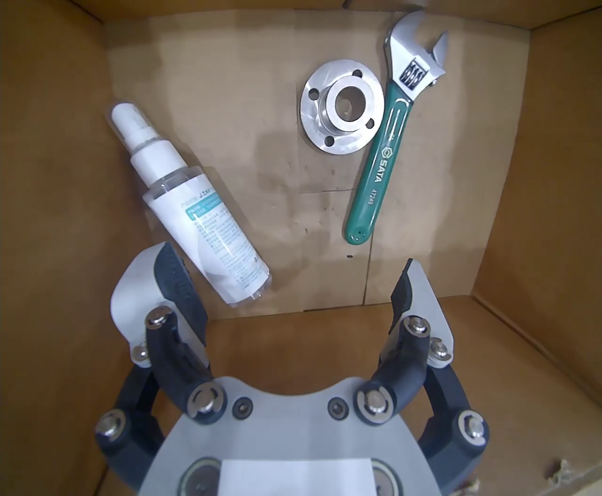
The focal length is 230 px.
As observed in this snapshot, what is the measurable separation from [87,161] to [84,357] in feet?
0.336

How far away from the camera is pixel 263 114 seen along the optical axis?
5.76 inches

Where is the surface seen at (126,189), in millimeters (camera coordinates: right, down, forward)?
(-112, -42, 147)

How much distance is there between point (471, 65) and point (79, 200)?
0.840 feet

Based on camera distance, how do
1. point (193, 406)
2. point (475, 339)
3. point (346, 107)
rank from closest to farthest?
point (193, 406) < point (346, 107) < point (475, 339)

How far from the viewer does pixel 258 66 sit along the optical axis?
5.32 inches

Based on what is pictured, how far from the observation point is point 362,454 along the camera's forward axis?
4.7 centimetres

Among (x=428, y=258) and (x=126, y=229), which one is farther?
(x=428, y=258)

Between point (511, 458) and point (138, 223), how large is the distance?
0.891 feet

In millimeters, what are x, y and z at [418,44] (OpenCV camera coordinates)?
(78, -129, 130)

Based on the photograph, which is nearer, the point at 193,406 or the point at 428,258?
the point at 193,406

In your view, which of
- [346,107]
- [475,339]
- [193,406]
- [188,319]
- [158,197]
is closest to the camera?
[193,406]

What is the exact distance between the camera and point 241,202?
0.553 feet

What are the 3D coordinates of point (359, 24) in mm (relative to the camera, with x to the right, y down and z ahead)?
(41, -140, 129)

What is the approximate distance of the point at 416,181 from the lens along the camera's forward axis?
0.566 ft

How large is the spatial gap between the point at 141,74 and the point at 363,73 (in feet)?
0.455

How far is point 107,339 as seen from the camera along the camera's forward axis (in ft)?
0.406

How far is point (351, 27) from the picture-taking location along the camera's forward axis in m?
0.130

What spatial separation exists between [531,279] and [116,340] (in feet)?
0.959

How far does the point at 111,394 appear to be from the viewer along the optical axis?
0.122 m

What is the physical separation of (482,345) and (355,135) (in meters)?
0.186

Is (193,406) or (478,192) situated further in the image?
(478,192)

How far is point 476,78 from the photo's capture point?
145mm
